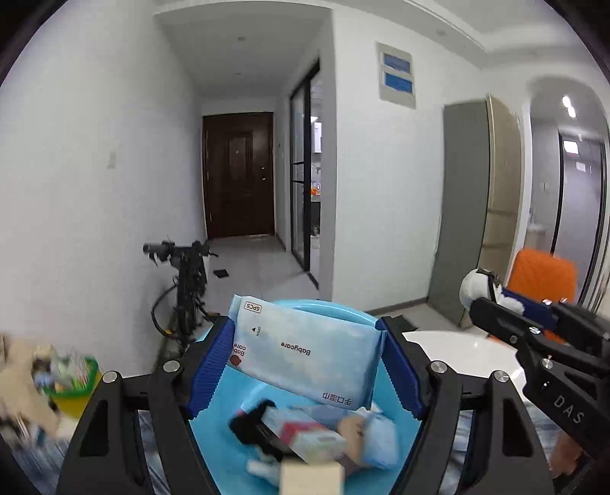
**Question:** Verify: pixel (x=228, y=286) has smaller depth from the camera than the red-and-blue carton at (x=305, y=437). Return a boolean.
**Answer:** False

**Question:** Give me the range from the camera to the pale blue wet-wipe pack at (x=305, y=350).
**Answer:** About 10 cm from the camera.

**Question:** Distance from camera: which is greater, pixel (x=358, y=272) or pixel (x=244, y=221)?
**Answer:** The farther one is pixel (x=244, y=221).

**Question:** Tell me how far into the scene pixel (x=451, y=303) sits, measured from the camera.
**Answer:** It's roughly 162 cm from the lens.

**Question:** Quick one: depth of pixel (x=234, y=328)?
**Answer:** Depth: 11 cm.

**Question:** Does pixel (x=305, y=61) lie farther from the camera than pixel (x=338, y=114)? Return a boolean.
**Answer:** True

